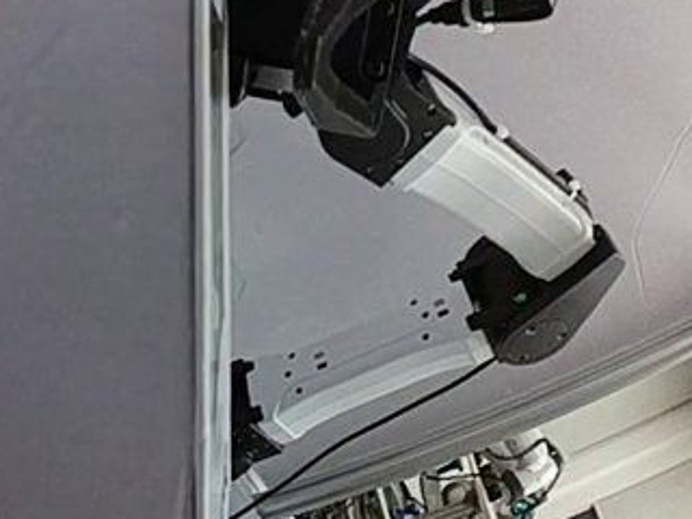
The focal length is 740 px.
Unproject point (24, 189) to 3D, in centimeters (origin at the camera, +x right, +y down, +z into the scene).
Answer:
(-3.4, -0.7, 7.2)

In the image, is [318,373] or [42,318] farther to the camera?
[318,373]

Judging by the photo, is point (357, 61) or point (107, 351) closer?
point (107, 351)

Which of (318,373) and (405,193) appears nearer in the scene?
(318,373)

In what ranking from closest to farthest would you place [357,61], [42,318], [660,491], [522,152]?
1. [42,318]
2. [357,61]
3. [522,152]
4. [660,491]

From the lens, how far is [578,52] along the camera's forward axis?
670mm

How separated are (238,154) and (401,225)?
0.593ft

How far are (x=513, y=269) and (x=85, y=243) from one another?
1.627ft

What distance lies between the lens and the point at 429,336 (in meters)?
0.57

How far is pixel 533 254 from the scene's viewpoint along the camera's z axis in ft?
1.63

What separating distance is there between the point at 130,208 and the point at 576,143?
2.284 feet

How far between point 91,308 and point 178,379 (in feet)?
0.04

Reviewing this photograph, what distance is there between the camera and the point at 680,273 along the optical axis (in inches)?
31.09

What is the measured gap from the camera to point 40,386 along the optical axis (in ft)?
0.25

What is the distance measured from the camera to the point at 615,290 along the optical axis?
2.601 feet

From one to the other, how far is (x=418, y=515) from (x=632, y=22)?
3089 mm

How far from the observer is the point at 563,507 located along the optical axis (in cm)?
485.7

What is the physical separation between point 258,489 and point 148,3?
863mm

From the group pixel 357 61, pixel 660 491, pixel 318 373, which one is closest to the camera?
pixel 357 61

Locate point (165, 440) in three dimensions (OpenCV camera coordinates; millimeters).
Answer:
(-20, 20, 79)

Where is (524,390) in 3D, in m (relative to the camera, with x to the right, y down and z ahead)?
(0.214, 0.154, 0.853)

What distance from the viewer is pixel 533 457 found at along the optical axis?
82.55 inches

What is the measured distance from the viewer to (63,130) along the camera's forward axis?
2.80 inches
